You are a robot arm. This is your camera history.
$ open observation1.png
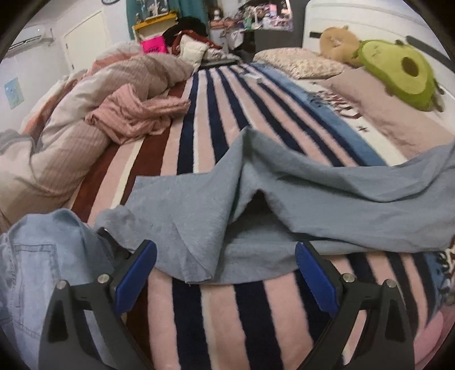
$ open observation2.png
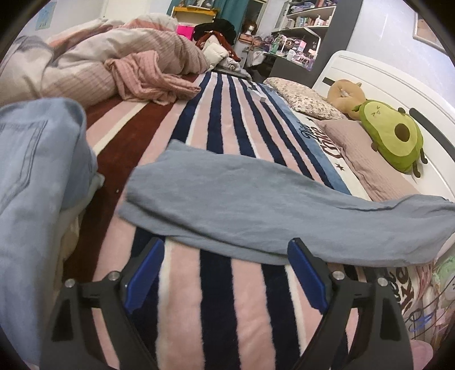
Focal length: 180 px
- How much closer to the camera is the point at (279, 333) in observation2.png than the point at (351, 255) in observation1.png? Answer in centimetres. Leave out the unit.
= 4.2
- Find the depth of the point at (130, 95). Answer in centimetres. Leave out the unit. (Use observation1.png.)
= 37.8
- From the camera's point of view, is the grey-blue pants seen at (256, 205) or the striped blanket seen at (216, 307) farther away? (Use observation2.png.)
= grey-blue pants
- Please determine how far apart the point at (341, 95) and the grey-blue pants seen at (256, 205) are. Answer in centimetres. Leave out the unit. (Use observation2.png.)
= 111.1
